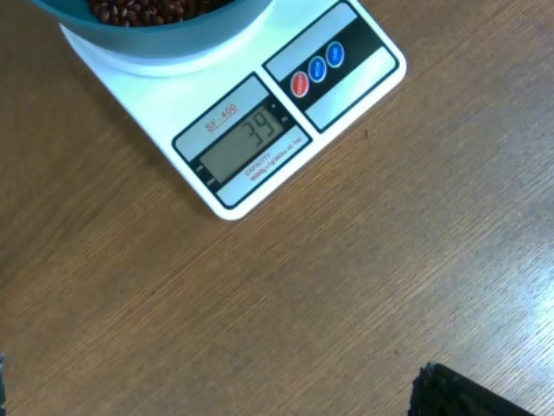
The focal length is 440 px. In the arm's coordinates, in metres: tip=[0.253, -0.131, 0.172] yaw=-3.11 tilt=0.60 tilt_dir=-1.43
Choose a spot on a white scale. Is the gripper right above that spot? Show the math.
White scale: at (239, 108)
Spot straight below the gripper: (235, 323)
Error right in the picture ≈ 0.003 m
Error up in the picture ≈ 0.130 m
Picture right, in the arm's axes = (cos(yaw), sin(yaw)) = (cos(-3.11), sin(-3.11)) = (-1.000, -0.032)
Picture up, in the arm's axes = (-sin(yaw), cos(yaw)) = (0.032, -1.000)
Move = error right · picture right + error up · picture up = 0.003 · (-1.000, -0.032) + 0.130 · (0.032, -1.000) = (0.001, -0.130) m
Goal = tip + move = (0.253, -0.131) + (0.001, -0.130) = (0.254, -0.261) m
Length of the move = √(0.001² + (-0.130)²) = 0.130 m
Lined up (within 0.02 m)? 0.130 ≥ 0.02, so no
